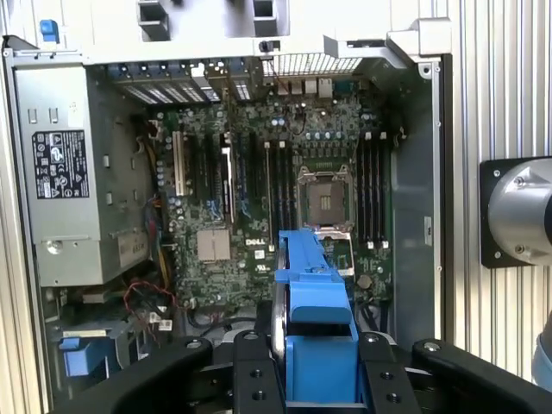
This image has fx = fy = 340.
Depth ordering question: the spot at column 100, row 98 in front of the spot at column 356, row 217 relative to the camera?
Yes.
The spot at column 373, row 291 — depth (m)?
0.499
what's the real distance the spot at column 57, row 99 to the processor socket @ column 322, row 197
Answer in m.
0.328
how far between the spot at column 392, row 117 and the spot at column 356, row 217
Answer in m.
0.145
What's the distance from my viewpoint to the processor socket @ column 322, row 197 (m)?
0.481
What is the depth value of the spot at column 353, row 101 (m)?
0.472
Let me know the depth of the spot at column 57, row 99. Answer in m.
0.320
From the viewpoint of this shot, is the spot at column 392, row 117 under 0.3 m away?
No.
